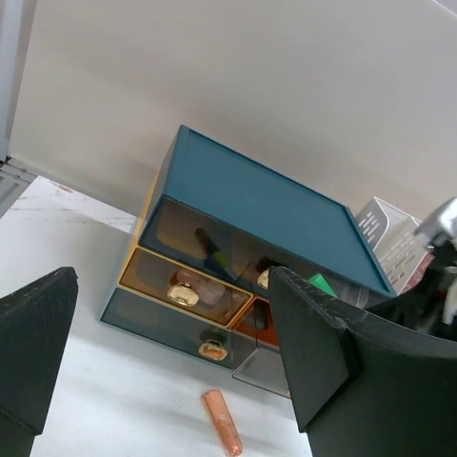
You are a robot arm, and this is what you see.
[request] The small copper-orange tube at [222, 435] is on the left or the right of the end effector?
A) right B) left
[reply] A
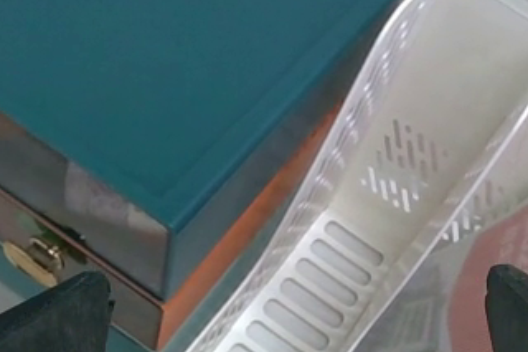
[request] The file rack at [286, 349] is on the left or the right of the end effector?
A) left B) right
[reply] A
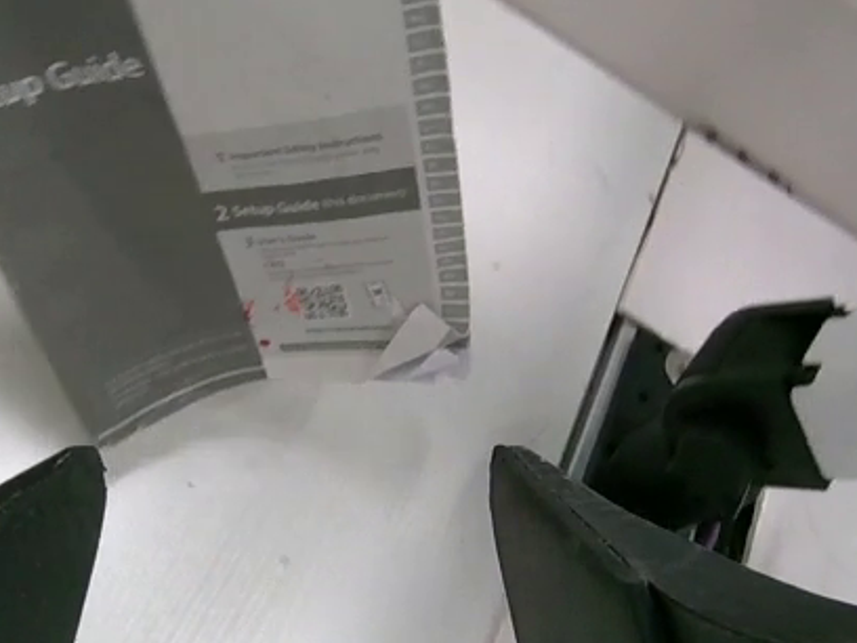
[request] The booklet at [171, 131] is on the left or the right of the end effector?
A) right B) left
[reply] B
